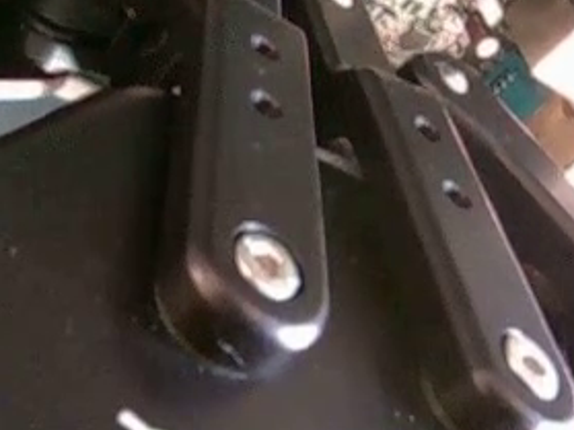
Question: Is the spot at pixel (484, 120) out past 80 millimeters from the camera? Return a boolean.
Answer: True

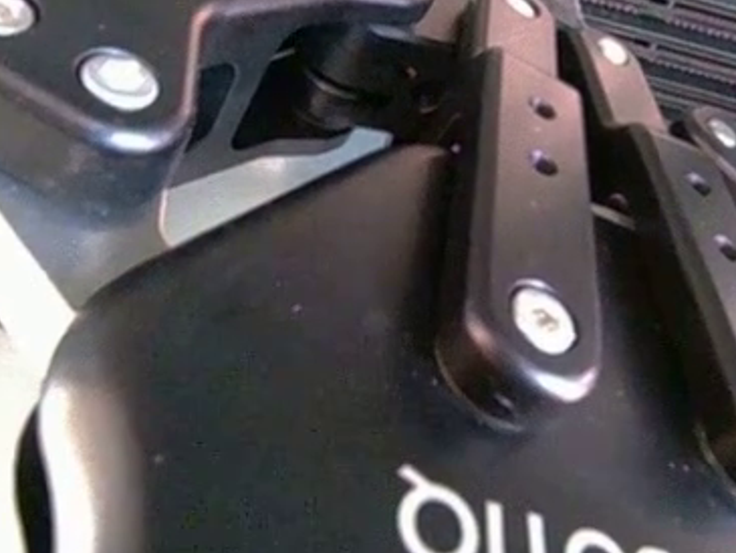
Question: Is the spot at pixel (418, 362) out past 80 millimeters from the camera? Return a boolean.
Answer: False

